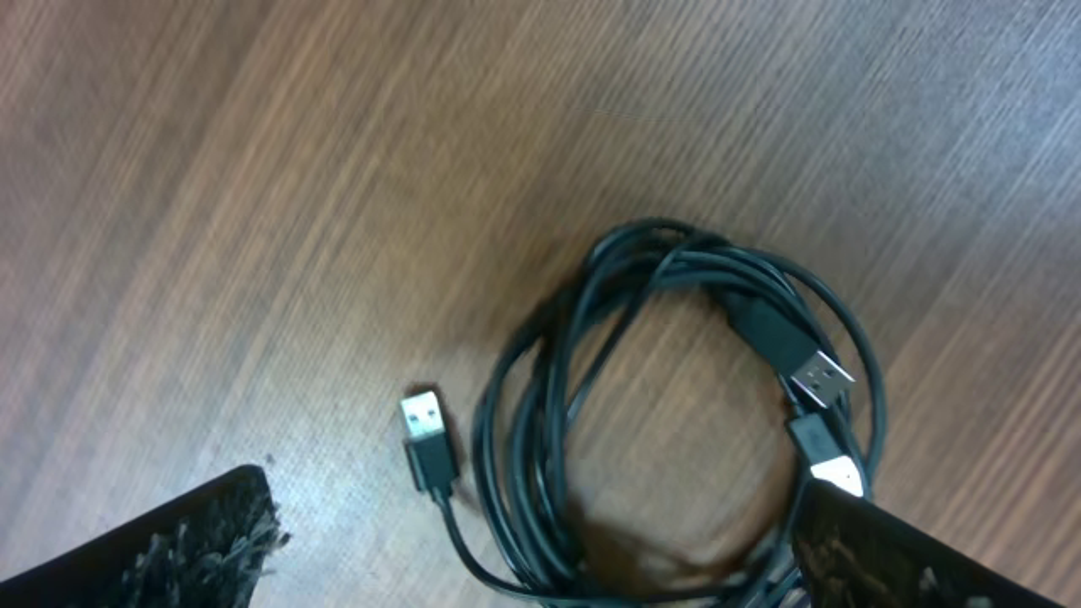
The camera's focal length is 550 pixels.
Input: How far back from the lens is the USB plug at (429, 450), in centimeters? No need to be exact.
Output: 18 cm
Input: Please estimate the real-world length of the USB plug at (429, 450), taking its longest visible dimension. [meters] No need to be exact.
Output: 0.03 m
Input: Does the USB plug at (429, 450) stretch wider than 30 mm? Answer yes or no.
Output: no
